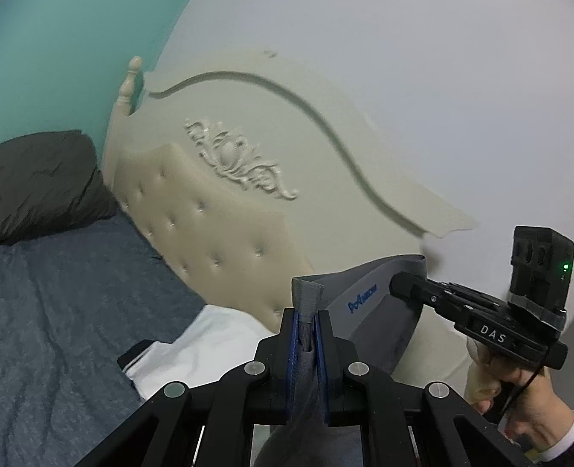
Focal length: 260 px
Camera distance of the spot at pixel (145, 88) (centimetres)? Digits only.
64.8

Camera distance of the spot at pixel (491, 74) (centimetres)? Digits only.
31.8

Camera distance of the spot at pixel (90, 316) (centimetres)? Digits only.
46.2

